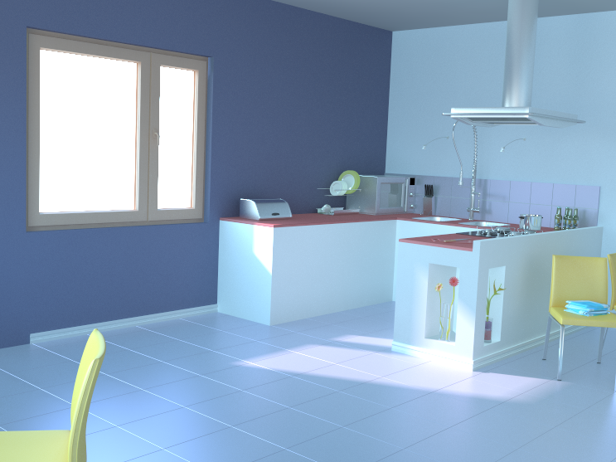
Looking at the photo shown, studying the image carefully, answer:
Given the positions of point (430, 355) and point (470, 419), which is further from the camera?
point (430, 355)

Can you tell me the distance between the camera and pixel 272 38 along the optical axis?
19.7 feet

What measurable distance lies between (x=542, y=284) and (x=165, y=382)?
2705mm

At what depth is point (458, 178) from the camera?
6.74m

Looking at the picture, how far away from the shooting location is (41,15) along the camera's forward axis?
4550 millimetres

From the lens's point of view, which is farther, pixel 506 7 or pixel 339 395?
pixel 506 7

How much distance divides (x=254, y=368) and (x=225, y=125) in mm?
2152

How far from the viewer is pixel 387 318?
19.2 ft

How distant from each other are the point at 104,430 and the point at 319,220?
2963 millimetres

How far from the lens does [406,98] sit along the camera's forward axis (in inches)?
279

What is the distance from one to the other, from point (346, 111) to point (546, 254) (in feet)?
8.06

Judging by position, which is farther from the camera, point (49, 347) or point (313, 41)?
point (313, 41)

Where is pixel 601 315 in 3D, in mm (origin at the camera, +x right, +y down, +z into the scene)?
(1791, 516, 4458)

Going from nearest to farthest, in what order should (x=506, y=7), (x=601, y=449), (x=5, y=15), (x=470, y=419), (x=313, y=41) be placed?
(x=601, y=449) → (x=470, y=419) → (x=5, y=15) → (x=506, y=7) → (x=313, y=41)

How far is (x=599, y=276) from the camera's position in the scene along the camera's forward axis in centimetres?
469

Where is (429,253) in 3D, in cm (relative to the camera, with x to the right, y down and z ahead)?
(77, 14, 468)

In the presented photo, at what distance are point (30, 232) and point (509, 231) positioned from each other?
3377mm

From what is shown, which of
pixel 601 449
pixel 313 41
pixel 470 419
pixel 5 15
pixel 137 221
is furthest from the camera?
pixel 313 41

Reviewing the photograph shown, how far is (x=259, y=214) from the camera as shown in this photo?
223 inches

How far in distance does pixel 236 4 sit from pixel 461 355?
315cm

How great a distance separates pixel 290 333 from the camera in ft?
17.2

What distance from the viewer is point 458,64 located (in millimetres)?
6692

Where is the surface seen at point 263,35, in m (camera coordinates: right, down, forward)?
(-0.36, -1.57, 5.92)
